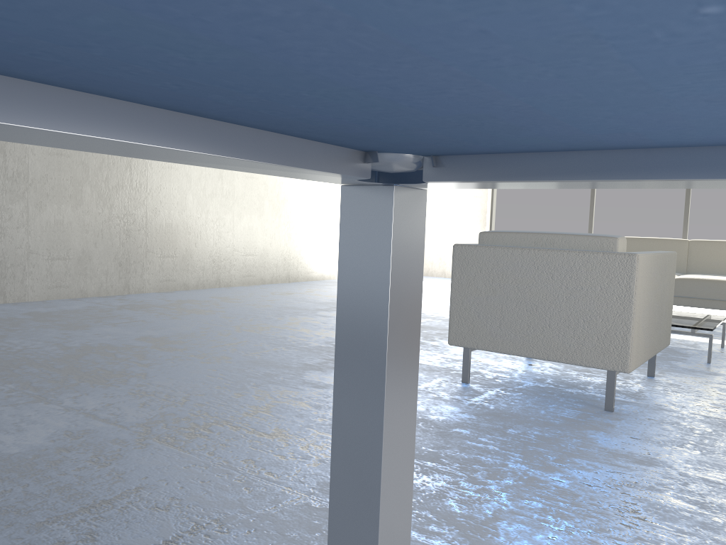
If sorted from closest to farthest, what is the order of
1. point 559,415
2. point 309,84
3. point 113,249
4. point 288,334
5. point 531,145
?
1. point 309,84
2. point 531,145
3. point 559,415
4. point 288,334
5. point 113,249

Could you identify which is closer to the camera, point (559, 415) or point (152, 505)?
point (152, 505)

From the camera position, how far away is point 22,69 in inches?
17.6

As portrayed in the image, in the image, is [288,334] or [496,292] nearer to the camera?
[496,292]

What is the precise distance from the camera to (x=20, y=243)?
454cm

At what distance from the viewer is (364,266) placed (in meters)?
0.99

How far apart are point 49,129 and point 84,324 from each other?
356 centimetres

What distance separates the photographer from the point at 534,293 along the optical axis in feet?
8.14

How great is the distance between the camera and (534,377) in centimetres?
286

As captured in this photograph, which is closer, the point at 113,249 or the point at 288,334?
the point at 288,334

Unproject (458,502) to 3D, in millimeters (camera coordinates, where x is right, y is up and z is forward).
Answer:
(230, -552, 1513)

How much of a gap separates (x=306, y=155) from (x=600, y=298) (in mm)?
1854

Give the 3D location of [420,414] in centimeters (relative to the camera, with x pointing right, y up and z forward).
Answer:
(20, -50, 222)

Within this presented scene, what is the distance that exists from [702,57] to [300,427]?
5.98 feet

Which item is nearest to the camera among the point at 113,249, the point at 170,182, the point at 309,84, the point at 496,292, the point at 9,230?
the point at 309,84

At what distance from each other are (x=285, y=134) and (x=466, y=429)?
1562 millimetres

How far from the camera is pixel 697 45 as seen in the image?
0.33m

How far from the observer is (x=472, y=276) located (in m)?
2.63

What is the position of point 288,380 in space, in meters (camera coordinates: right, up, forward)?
(-0.31, -0.45, 2.63)

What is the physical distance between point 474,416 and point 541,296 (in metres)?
0.57

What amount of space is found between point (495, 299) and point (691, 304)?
2.83 metres

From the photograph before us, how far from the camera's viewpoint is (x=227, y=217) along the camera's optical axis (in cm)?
612

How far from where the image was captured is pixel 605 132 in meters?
0.62
